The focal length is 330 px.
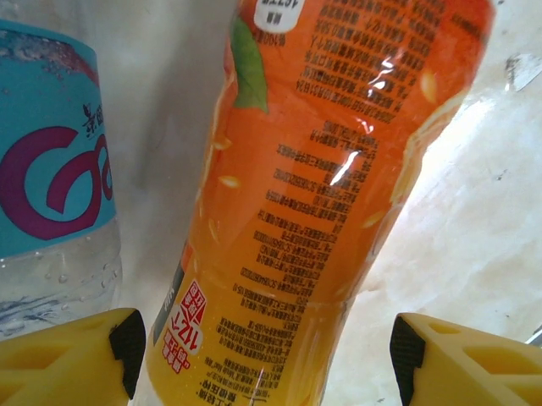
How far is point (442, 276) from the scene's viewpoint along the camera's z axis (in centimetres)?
14.9

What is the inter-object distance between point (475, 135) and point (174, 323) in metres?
0.131

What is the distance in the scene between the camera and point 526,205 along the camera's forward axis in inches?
5.54

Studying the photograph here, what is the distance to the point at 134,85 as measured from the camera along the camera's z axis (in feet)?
0.399

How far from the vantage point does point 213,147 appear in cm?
8.5

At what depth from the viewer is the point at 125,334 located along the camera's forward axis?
0.274 ft

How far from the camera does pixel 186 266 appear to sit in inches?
3.71

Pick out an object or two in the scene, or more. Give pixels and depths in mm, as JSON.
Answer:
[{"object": "orange-label bottle", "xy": [322, 194], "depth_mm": 73}, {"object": "blue-label bottle", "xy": [51, 169], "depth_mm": 76}]

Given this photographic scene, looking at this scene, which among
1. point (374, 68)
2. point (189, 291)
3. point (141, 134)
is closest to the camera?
point (374, 68)

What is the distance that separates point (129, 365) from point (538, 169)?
167mm

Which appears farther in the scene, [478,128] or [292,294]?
[478,128]

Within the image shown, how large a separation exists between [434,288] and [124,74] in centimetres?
15.7

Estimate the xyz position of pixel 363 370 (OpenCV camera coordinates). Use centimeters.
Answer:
(4.8, 8.1, 16.2)

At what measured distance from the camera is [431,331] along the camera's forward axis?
77mm

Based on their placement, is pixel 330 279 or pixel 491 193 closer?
pixel 330 279

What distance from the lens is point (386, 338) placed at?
0.515 ft

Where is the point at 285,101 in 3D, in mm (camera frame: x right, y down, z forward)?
(4, -22, 70)
